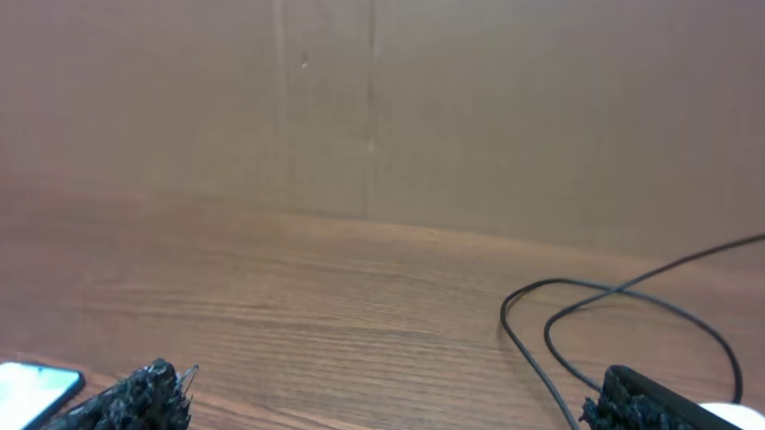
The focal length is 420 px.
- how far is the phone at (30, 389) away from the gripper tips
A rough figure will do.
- 0.37 m
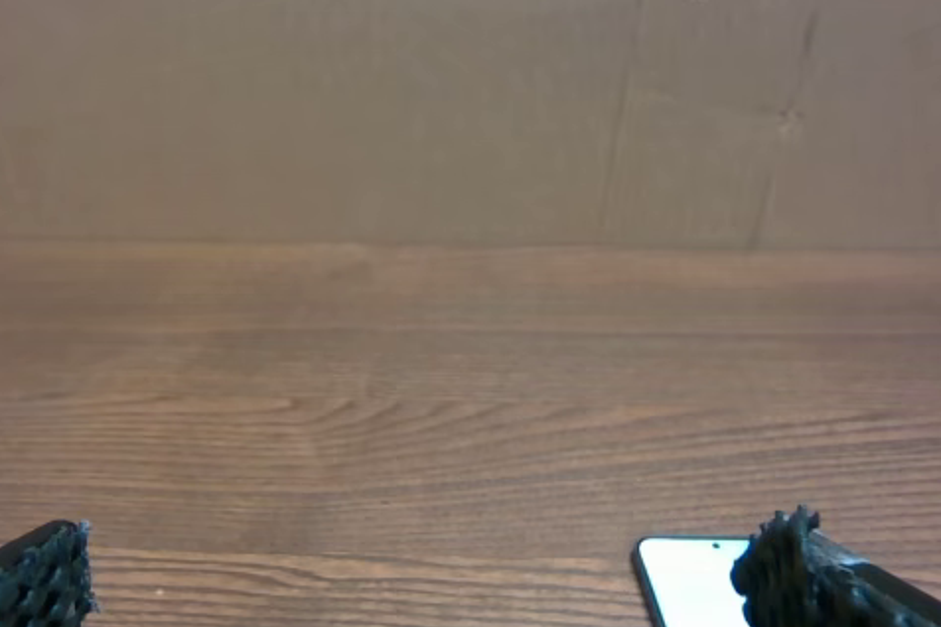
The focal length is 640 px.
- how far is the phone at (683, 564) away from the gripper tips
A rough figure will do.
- 0.24 m
